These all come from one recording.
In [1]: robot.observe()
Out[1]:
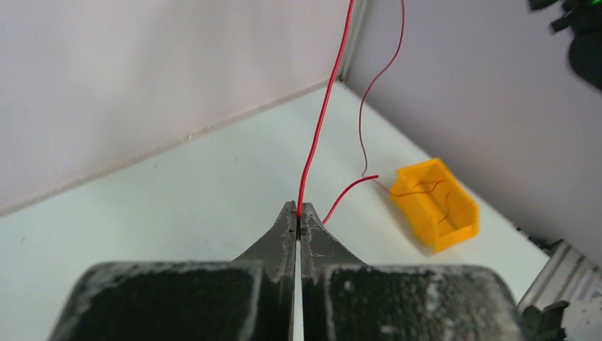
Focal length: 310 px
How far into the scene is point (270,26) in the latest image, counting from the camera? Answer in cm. Around 69.0 centimetres.
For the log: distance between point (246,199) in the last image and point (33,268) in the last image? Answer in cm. Around 38.1 centimetres.
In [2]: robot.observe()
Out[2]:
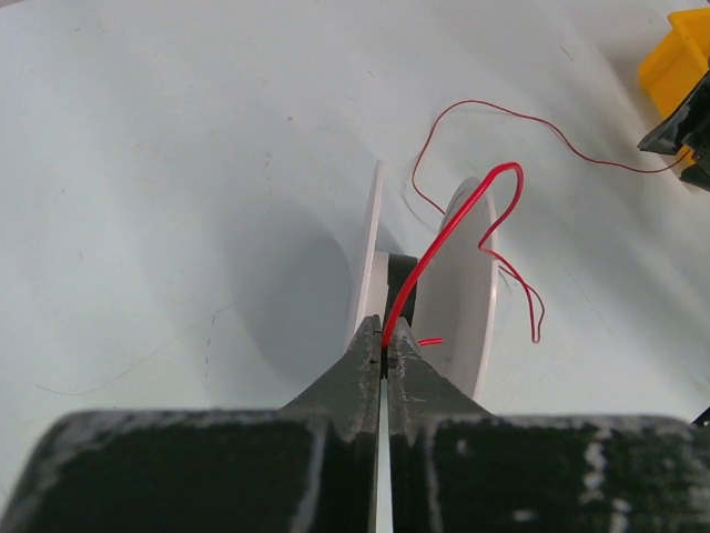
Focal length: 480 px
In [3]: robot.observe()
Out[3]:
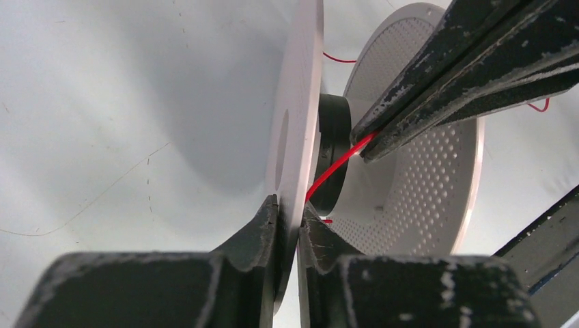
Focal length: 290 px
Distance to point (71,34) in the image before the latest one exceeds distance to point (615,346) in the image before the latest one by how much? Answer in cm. Around 7.8 centimetres.
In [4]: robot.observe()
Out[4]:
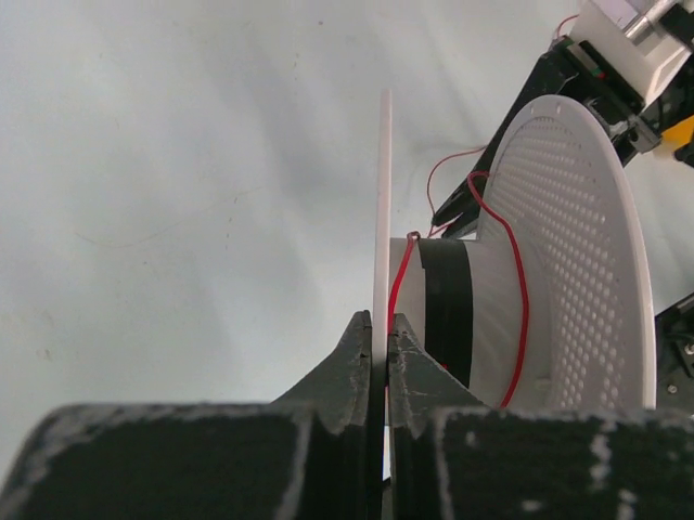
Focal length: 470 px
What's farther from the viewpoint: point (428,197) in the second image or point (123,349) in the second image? Point (428,197) in the second image.
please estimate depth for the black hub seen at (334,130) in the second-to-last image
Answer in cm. Around 17.6 centimetres.
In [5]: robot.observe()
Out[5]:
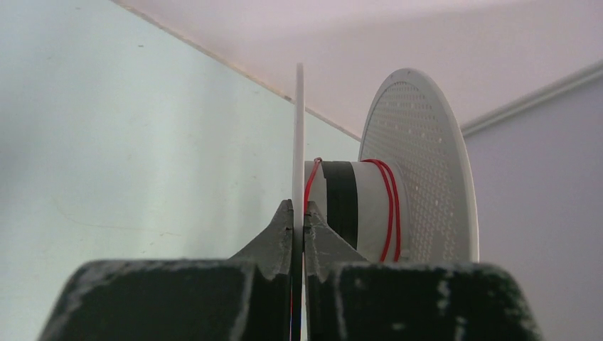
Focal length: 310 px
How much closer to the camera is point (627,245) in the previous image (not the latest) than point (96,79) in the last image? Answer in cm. 36.0 centimetres.
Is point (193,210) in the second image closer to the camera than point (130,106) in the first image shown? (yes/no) Yes.
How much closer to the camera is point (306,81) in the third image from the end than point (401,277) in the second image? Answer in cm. 19.2 centimetres.
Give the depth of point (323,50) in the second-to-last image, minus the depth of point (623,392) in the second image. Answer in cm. 8.2 centimetres.
